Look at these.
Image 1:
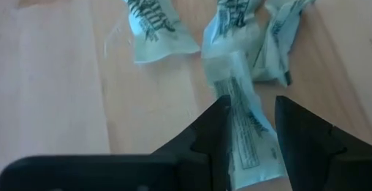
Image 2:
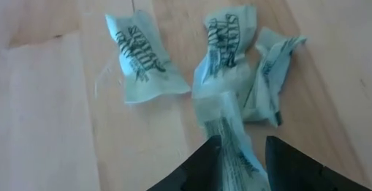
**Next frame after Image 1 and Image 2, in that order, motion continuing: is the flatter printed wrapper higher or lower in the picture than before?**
lower

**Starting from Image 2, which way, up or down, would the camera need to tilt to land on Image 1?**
down

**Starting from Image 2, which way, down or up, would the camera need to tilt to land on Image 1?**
down

